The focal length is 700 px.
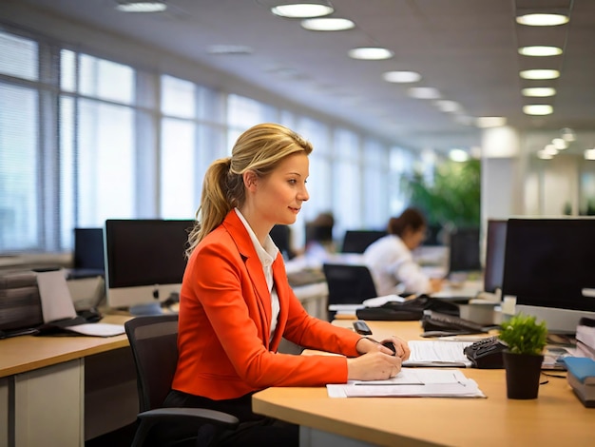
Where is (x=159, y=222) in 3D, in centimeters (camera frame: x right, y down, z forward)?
(-79, -1, 400)

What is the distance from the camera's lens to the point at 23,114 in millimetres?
5094

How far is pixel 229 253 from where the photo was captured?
2.11 metres

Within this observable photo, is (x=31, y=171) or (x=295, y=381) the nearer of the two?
(x=295, y=381)

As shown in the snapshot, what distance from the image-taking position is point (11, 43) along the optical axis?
4.99 meters

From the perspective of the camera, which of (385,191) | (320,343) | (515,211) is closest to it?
(320,343)

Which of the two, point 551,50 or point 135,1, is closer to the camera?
point 135,1

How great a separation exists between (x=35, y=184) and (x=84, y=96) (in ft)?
2.97

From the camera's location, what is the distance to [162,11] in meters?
5.10

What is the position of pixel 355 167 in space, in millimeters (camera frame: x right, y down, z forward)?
(1069, -1017, 12883)

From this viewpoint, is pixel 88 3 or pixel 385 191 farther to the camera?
pixel 385 191

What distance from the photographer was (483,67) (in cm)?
672

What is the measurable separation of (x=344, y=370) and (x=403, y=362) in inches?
15.2

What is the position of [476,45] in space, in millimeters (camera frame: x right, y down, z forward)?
(1481, -1473, 5824)

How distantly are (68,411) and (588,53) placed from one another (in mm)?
5090

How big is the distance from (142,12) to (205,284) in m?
3.70

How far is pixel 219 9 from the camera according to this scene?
16.1ft

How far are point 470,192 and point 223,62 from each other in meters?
6.11

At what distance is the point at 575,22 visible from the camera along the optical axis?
4.95 m

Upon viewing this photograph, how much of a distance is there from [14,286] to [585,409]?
2.59 meters

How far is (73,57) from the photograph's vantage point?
5.61m

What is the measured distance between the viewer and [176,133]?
7.09 m

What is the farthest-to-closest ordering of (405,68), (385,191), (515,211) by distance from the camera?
(385,191)
(515,211)
(405,68)
